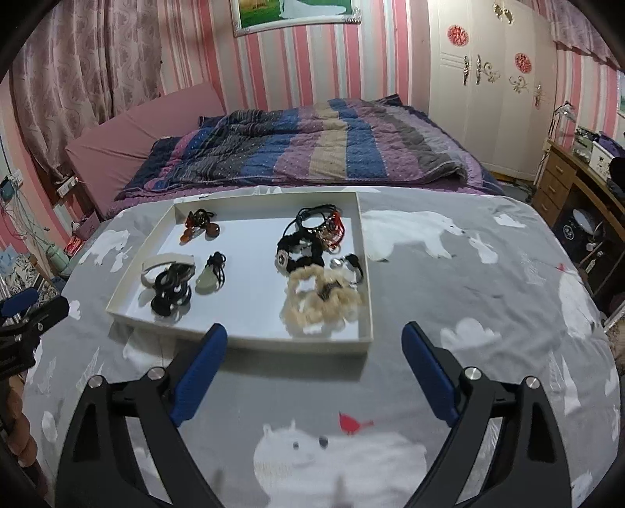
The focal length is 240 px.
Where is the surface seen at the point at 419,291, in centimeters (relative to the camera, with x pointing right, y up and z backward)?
(12.4, -4.0, -25.9)

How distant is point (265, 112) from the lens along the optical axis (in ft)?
4.87

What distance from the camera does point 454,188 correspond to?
87.0 cm

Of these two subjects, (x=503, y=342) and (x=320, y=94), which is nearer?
(x=503, y=342)

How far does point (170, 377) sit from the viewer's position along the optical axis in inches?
2.64

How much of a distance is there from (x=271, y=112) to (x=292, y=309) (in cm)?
171.2

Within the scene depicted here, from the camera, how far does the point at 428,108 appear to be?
1.69 m

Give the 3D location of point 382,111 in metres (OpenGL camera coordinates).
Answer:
(0.597, 1.255, -1.745)

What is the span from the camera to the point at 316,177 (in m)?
0.96

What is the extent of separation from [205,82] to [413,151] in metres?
2.46

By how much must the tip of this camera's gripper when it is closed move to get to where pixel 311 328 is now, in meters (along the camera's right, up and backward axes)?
(-0.002, -0.037, -0.110)

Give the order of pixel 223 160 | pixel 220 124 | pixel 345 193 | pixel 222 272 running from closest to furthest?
pixel 222 272 → pixel 345 193 → pixel 223 160 → pixel 220 124

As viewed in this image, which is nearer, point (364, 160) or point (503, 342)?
point (503, 342)

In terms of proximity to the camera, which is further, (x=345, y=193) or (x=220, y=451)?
(x=345, y=193)

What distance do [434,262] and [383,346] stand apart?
137 mm

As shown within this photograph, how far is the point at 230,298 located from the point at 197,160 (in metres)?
1.30

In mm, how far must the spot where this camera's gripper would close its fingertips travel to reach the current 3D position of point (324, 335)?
112

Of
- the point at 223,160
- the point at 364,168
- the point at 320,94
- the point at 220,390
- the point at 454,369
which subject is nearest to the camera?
the point at 454,369

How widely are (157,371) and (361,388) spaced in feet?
0.58

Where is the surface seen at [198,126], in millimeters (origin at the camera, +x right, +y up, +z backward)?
(-1136, 1292, -1941)

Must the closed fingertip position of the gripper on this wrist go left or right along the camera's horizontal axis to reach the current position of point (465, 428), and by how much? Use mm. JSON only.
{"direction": "right", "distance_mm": 42}

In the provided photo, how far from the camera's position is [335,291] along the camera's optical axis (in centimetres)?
23.9

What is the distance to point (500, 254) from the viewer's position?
0.28m

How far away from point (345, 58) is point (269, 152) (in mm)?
1786

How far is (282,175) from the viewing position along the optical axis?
0.99 m

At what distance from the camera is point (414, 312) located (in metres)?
0.24

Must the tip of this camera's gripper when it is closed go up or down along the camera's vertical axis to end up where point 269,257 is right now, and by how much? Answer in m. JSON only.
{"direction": "up", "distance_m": 0.035}
